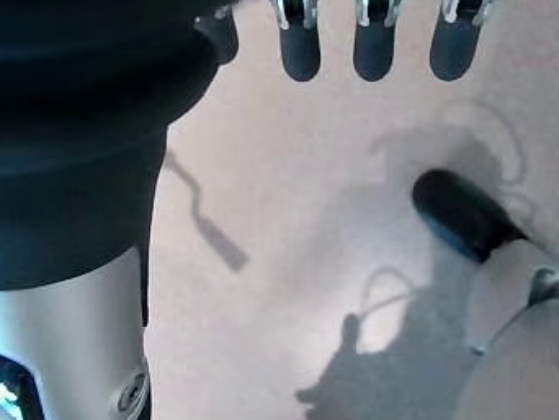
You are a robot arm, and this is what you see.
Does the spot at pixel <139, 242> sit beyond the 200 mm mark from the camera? no
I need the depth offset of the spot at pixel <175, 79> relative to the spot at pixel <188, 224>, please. about -621 mm
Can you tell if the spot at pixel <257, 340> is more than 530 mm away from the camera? yes
